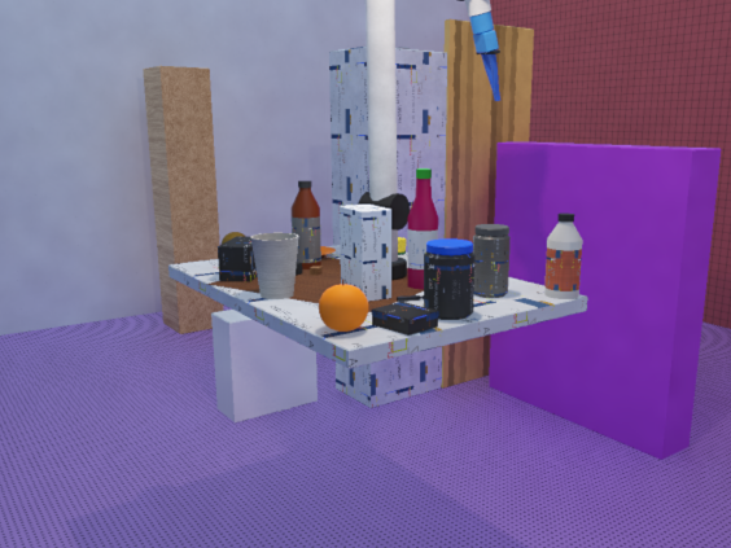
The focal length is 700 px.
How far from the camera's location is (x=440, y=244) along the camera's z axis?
44.82 inches

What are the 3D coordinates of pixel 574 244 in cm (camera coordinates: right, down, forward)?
(38.3, -5.5, 125.1)

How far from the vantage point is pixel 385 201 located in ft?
4.618

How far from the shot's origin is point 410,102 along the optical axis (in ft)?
8.867

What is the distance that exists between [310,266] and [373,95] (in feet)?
1.319

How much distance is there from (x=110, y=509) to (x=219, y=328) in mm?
805

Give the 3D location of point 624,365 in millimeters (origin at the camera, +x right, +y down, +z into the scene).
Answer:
(933, 330, 2447)

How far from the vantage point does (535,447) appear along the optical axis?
8.146 ft

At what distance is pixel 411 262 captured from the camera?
1357mm

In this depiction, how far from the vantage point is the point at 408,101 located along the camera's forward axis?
2698 mm

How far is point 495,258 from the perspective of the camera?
1.262 metres

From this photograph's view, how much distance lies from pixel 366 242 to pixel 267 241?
0.576 ft

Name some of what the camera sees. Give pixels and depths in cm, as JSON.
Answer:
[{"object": "box", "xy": [236, 261], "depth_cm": 142.6}, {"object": "jar", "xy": [449, 277], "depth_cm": 112.2}, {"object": "cup", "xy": [275, 263], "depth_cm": 126.8}]

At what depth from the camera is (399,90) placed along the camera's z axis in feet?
8.745

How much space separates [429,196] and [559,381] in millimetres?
1628

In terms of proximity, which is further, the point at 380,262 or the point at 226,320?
the point at 226,320
